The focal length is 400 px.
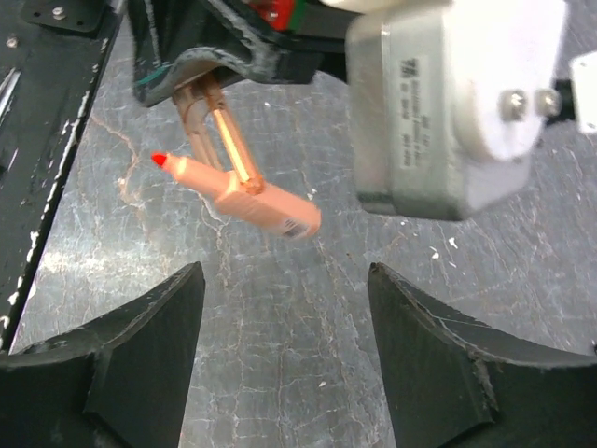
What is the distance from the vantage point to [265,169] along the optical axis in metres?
0.38

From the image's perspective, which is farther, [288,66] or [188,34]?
[188,34]

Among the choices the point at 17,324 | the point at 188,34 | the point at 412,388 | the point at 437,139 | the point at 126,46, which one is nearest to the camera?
the point at 437,139

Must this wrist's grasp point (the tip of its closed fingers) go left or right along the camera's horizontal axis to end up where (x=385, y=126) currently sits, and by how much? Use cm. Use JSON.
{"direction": "right", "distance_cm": 2.2}

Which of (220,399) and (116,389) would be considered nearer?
(116,389)

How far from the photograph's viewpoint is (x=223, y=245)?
1.107ft

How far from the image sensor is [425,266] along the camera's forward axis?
1.213ft

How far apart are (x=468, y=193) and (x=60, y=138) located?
370mm

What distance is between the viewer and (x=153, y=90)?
178mm

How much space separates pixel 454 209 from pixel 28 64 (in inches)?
16.88

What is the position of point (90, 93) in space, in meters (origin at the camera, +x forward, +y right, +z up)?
(0.371, -0.195, 0.122)

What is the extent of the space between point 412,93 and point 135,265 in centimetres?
29.0

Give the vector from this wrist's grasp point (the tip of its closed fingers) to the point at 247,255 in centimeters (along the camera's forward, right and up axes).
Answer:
(18.9, -3.8, -0.9)

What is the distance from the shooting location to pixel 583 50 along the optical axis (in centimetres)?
56.6

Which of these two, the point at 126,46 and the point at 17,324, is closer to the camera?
the point at 17,324

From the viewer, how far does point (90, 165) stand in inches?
13.45

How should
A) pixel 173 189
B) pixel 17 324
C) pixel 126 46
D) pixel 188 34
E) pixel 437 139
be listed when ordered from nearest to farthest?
pixel 437 139 < pixel 188 34 < pixel 17 324 < pixel 173 189 < pixel 126 46

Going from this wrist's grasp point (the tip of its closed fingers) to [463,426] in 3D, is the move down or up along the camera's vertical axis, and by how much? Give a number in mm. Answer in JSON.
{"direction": "down", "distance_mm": 17}

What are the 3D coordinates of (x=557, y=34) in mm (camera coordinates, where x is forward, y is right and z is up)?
(81, 52, 38)

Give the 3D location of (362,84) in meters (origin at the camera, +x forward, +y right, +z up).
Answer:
(0.080, 0.013, 0.028)

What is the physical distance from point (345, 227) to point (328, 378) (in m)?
0.13

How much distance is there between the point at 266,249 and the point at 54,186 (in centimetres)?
18.3

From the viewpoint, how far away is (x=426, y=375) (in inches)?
3.40

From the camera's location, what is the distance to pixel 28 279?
29.5 centimetres

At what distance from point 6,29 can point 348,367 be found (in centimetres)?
43.9

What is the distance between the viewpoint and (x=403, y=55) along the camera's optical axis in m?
0.07

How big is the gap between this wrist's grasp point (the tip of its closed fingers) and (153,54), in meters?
0.11
